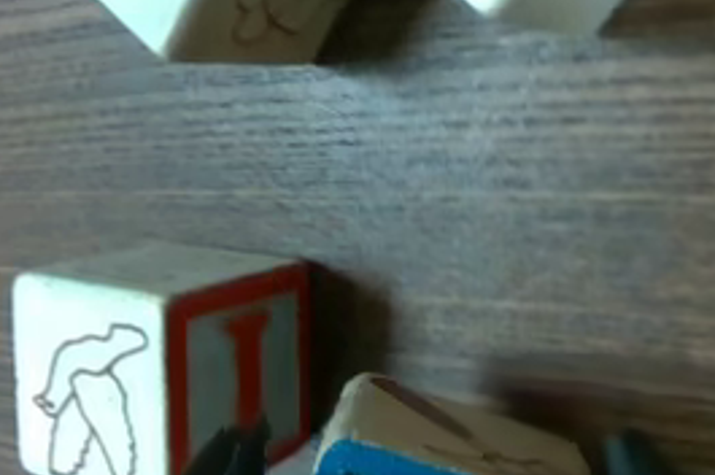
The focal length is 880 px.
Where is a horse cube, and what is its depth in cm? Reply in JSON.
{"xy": [160, 327], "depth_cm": 11.0}
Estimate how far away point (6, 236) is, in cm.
17.2
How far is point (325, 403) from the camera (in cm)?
13.4
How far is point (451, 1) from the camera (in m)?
0.120
